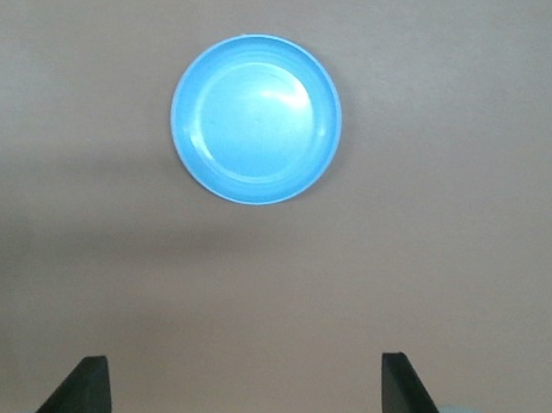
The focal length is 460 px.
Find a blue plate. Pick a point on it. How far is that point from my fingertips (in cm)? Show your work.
Where the fingertips would meet: pixel (245, 362), depth ~ 16.4 cm
Blue plate: pixel (256, 115), depth ~ 55.3 cm
Ahead = object depth - fingertip depth = 55.3 - 16.4 = 38.9 cm
Right of the fingertips ~ -1.3 cm
Down from the fingertips ~ -15.4 cm
Distance = sqrt(ahead**2 + right**2 + down**2) = sqrt(38.9**2 + (-1.3)**2 + (-15.4)**2) = 41.9 cm
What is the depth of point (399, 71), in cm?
54.6
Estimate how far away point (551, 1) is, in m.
0.528
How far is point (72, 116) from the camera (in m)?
0.563
